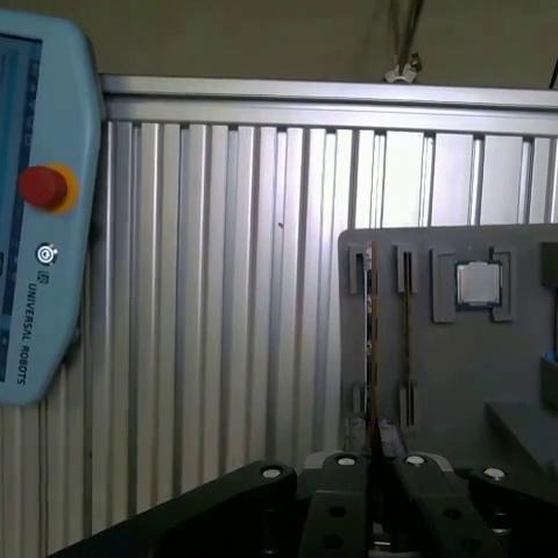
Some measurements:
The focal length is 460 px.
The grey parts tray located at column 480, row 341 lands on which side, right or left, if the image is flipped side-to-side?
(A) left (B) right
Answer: (A)
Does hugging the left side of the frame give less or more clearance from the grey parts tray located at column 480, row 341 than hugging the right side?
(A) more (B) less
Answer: (A)
